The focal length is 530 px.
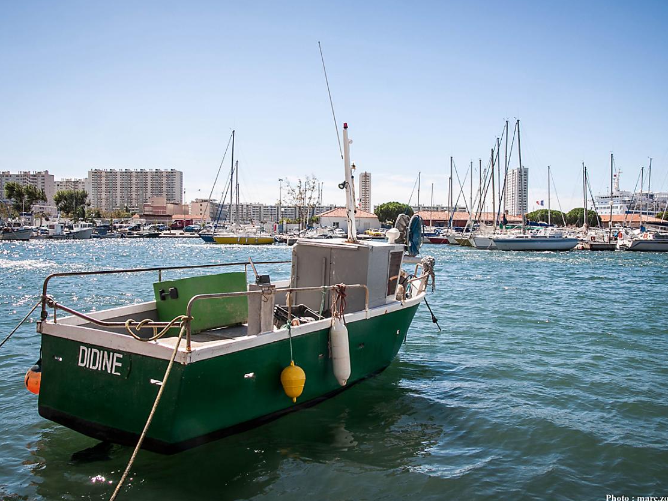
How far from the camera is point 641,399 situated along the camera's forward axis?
9.20 metres

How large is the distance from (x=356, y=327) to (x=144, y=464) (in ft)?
11.6

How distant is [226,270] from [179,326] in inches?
1219

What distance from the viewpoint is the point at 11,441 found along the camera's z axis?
7286 mm

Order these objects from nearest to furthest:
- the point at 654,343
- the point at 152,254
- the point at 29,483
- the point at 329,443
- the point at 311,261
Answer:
the point at 29,483 → the point at 329,443 → the point at 311,261 → the point at 654,343 → the point at 152,254

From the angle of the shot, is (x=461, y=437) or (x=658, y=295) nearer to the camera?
(x=461, y=437)

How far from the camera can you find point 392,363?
11.4m

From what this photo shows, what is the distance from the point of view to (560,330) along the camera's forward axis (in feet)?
50.3

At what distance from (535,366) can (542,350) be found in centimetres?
176

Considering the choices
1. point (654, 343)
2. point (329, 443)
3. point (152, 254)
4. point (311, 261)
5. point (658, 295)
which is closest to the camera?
point (329, 443)

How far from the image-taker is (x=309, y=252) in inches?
378

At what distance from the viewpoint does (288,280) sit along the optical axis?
10.9m

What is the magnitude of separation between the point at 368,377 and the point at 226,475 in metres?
4.03

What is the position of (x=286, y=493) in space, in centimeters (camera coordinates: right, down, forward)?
(-53, 273, 598)

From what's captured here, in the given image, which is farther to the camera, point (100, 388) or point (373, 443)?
point (373, 443)

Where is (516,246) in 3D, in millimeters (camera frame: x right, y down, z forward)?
(20326, -392, 58487)

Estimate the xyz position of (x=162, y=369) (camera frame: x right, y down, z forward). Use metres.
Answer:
(-1.84, 1.28, 5.81)

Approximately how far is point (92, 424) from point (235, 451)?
1.73 m

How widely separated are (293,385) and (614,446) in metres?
4.62

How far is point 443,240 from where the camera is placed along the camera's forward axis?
243 feet

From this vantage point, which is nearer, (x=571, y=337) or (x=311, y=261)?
(x=311, y=261)

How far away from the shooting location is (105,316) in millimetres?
7800

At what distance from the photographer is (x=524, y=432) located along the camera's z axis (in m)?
7.85
